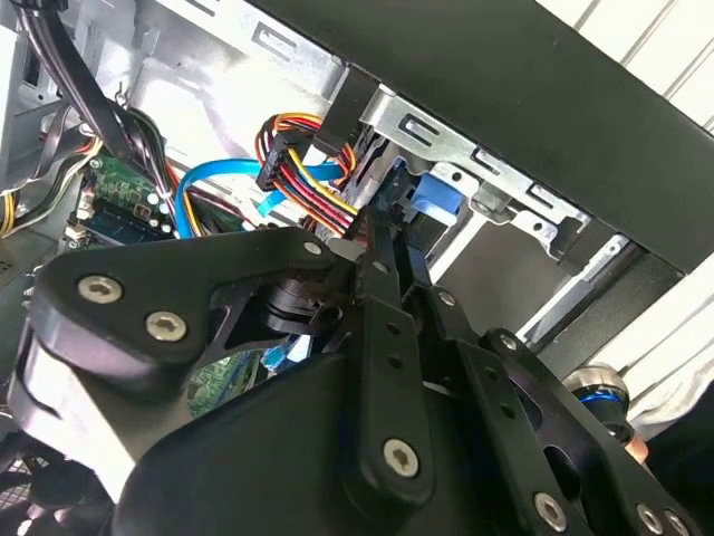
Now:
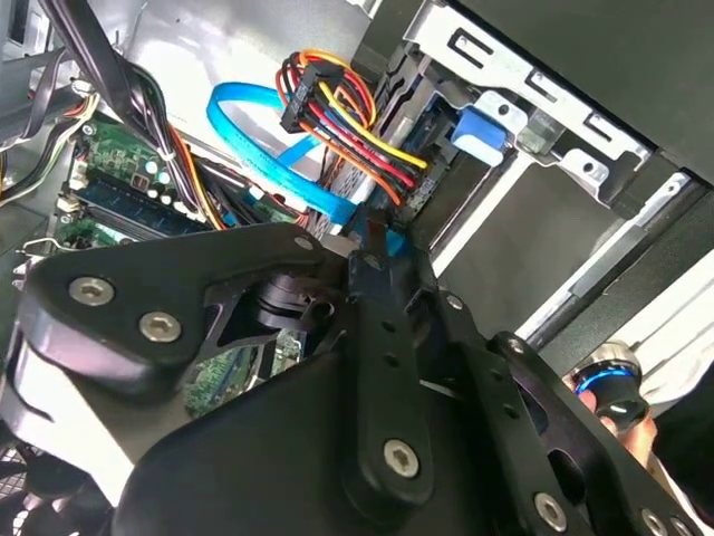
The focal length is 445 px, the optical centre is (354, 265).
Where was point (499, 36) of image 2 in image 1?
[442, 121]
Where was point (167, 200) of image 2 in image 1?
[167, 229]
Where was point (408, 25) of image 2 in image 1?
[363, 110]
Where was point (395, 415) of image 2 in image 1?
on the gripper
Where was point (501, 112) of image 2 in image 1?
[454, 178]
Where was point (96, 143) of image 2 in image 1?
[102, 175]
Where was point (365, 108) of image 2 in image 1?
[344, 157]
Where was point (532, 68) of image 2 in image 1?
[476, 147]
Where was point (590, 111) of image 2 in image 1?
[531, 182]
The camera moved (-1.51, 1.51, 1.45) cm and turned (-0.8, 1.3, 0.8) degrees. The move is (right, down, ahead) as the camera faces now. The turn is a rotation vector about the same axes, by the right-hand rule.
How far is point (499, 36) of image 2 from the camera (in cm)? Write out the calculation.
In image 1: (442, 121)
Lens distortion: small
Without the rotation = (442, 121) rotated by (0.8, -1.3, -0.8) degrees = (430, 114)
Shift in y = 114 - 36 = 78 px
Pixels from centre = 114 - 265 = -151 px
Depth = (focal length * move down - pixels from centre * move ahead) / shift = (445 * 1.51 - (-151) * 1.45) / 78 = (671.95 - (-218.95)) / 78 = 890.9 / 78 = 11.4 cm
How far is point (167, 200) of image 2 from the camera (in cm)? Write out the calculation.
In image 1: (167, 229)
Lens distortion: small
Without the rotation = (167, 229) rotated by (0.8, -1.3, -0.8) degrees = (154, 225)
Shift in y = 225 - 200 = 25 px
Pixels from centre = 225 - 265 = -40 px
Depth = (focal length * move down - pixels from centre * move ahead) / shift = (445 * 1.51 - (-40) * 1.45) / 25 = (671.95 - (-58)) / 25 = 729.95 / 25 = 29.2 cm
